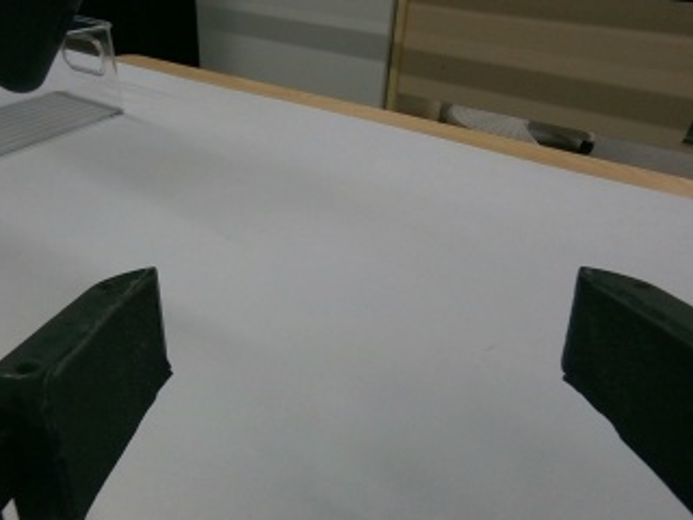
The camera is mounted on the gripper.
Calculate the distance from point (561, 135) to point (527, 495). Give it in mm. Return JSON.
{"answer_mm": 2007}
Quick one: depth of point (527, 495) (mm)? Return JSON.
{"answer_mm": 159}
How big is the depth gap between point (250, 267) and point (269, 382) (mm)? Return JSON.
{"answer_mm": 59}
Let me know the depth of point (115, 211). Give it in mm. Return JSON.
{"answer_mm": 283}
